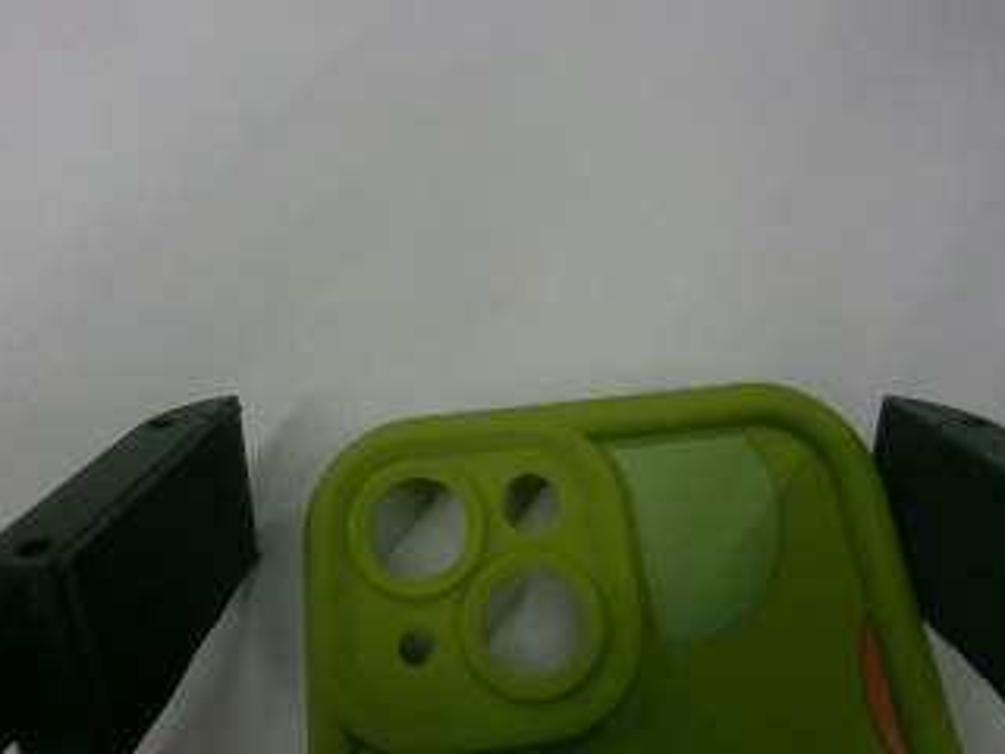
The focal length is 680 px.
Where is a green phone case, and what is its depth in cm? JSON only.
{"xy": [607, 573], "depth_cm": 9.0}
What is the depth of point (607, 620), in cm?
8.8
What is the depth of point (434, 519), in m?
0.103
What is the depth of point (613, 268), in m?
0.119
